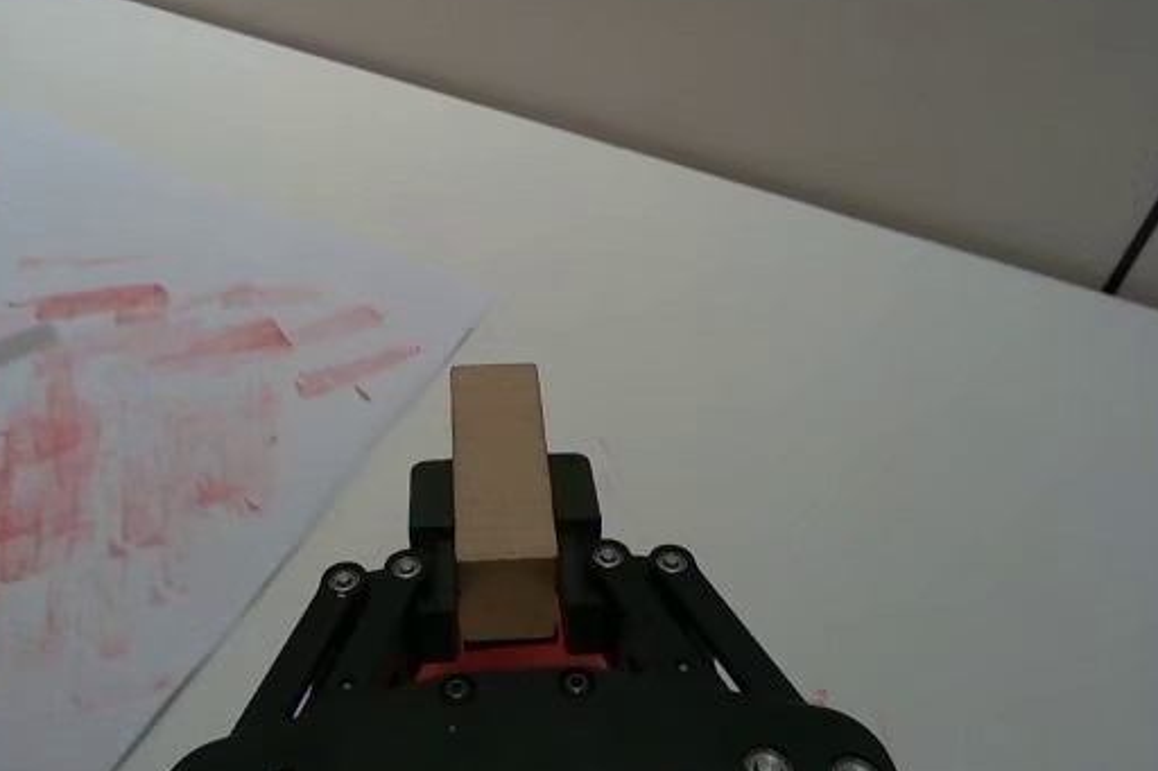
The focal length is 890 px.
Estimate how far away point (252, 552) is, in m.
0.228
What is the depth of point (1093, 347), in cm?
31.3
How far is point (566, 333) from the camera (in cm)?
30.2
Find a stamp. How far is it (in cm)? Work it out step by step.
Location: (500, 480)
Endpoints: (494, 365), (512, 643)
Size in pixels = sqrt((512 - 494)**2 + (643 - 365)**2) = 279 px
Real size ~ 4.9 cm
Distance from the camera = focal length * real size / size in pixels = 890 * 4.9 / 279 = 15.6 cm
